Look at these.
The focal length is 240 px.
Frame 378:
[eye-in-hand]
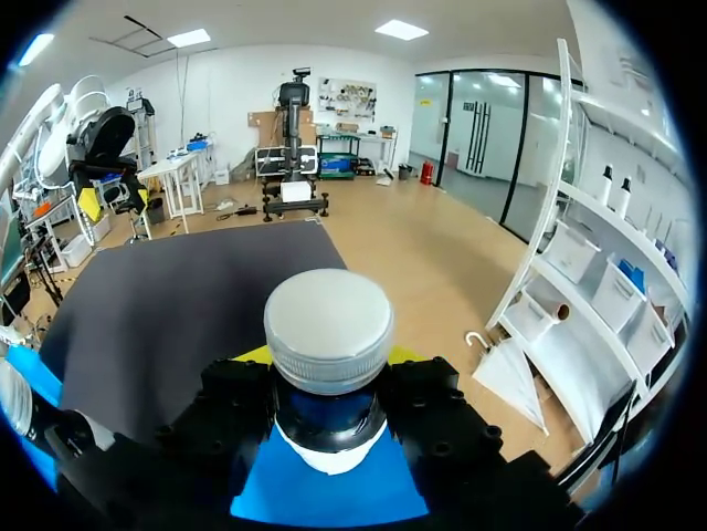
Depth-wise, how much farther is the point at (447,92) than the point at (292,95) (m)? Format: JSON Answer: {"value_m": 1.17}
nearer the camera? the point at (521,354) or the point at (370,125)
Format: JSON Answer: {"value": "point at (521,354)"}
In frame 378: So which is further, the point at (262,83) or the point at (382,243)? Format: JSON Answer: {"value": "point at (262,83)"}
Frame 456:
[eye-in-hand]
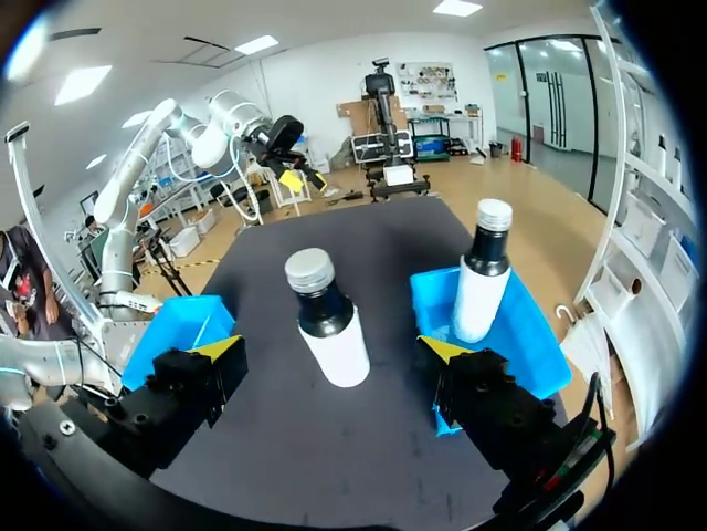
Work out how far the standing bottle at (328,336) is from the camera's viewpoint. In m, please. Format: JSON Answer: {"value_m": 0.22}
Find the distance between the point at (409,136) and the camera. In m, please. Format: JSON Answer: {"value_m": 3.09}
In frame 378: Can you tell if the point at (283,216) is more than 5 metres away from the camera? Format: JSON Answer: {"value": false}
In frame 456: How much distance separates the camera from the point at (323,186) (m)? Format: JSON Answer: {"value_m": 0.47}
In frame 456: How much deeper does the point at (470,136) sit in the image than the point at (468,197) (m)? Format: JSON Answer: {"value_m": 1.28}
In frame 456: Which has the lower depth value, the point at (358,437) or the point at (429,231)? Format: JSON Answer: {"value": "point at (358,437)"}
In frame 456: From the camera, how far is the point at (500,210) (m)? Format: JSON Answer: {"value_m": 0.19}
